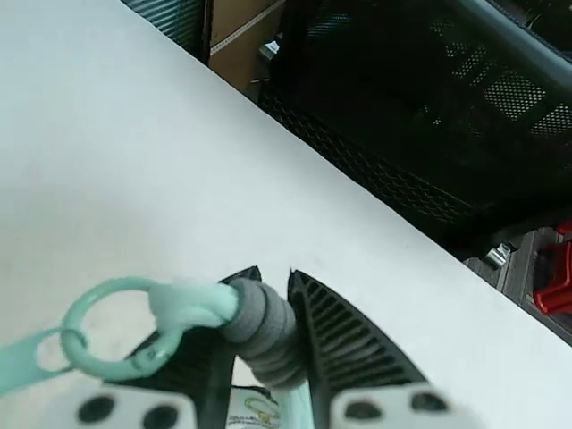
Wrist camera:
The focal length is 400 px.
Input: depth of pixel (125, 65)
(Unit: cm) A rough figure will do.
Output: 38
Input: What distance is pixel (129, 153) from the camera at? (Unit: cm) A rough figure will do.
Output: 34
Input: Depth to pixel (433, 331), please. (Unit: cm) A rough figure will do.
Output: 37
